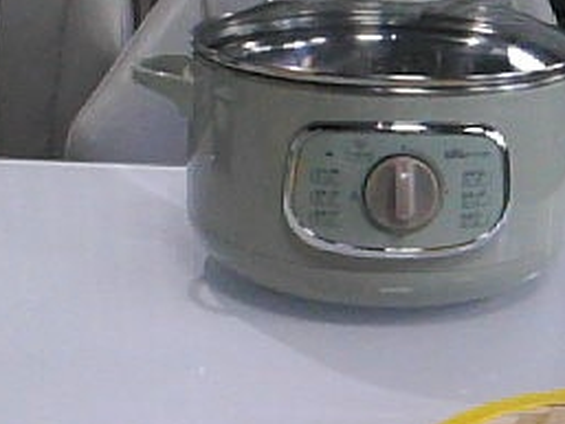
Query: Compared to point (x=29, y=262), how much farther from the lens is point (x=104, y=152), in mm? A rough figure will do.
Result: Around 256 mm deeper.
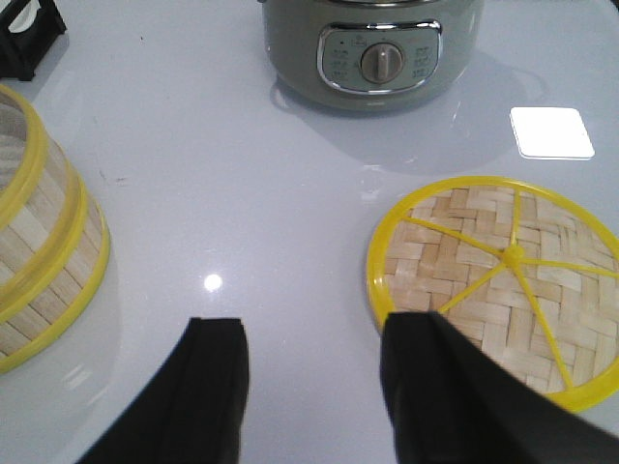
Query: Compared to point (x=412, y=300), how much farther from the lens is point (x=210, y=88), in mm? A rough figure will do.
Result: Around 212 mm deeper.
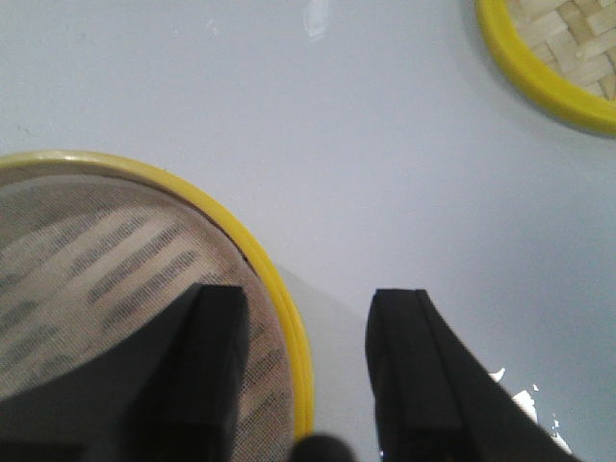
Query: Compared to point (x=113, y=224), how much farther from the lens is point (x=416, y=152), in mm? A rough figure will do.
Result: Around 56 mm deeper.
